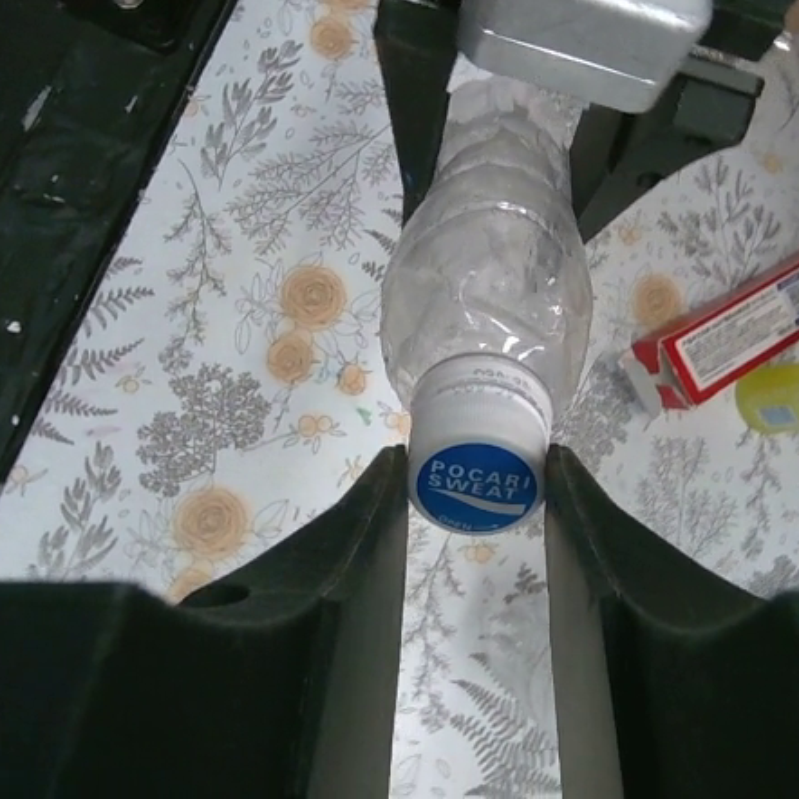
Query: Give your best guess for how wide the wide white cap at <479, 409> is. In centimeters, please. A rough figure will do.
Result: I'd put it at 3 centimeters.
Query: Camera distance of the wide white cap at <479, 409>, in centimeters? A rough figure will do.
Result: The wide white cap at <479, 409> sits about 14 centimeters away.
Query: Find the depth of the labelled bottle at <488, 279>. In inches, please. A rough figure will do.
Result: Approximately 7 inches.
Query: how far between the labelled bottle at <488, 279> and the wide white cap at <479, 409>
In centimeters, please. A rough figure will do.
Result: I get 5 centimeters.
